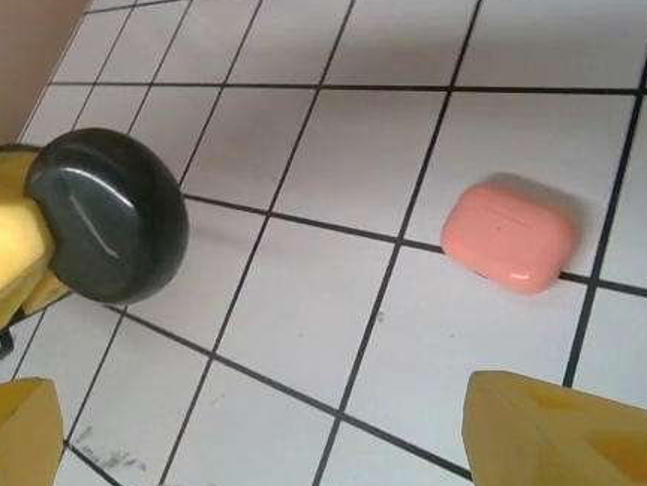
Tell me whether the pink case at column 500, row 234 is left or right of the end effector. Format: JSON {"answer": "right"}
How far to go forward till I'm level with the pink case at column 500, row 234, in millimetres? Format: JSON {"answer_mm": 174}
